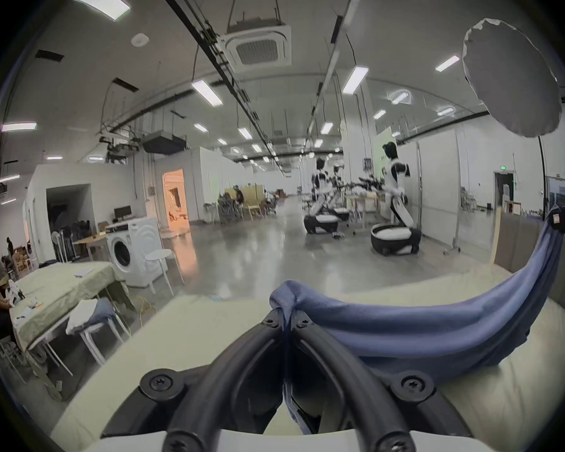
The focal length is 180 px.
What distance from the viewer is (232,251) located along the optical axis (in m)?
3.135

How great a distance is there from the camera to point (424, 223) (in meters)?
2.608

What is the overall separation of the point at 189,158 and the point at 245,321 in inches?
285.50

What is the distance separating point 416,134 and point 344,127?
521.4 centimetres

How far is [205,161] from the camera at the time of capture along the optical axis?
6.586 meters

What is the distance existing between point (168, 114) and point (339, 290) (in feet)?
29.121

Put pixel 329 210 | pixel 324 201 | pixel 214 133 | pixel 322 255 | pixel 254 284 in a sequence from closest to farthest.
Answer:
pixel 254 284 → pixel 322 255 → pixel 324 201 → pixel 329 210 → pixel 214 133

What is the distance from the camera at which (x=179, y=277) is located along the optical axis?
2.154 m

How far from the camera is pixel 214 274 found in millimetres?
2212

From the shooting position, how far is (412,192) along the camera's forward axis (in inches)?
113.25

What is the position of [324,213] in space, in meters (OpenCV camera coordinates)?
(0.942, -0.273, 3.948)

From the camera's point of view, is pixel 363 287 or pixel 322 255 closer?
pixel 363 287

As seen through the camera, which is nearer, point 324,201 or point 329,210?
point 324,201

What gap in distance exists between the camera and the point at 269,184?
798.3cm

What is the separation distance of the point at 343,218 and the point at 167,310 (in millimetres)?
4614

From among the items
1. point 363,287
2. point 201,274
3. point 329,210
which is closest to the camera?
point 363,287

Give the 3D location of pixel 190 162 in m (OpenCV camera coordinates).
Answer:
(-3.579, -2.518, 6.207)

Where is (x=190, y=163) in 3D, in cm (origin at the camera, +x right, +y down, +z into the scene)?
(-358.3, -247.1, 622.5)

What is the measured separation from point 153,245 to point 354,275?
253.9 cm

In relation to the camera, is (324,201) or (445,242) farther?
(324,201)

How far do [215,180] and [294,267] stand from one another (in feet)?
21.195

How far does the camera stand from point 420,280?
144.5 cm

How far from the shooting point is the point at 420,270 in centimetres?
162.1
